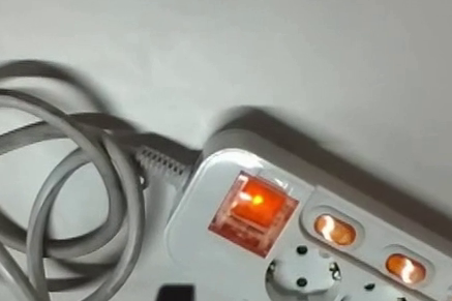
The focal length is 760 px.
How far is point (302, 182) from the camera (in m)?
0.371
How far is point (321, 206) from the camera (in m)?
0.378
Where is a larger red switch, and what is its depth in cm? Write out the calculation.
Pixel: (257, 206)
Edges: (236, 245), (272, 182)
Span in the image = sqrt((272 - 236)^2 + (245 - 182)^2) = 73 px
Real span ≈ 3.7 cm
Depth = focal length * real span / span in the image = 760 * 3.7 / 73 = 38.5 cm
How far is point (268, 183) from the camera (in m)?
0.372
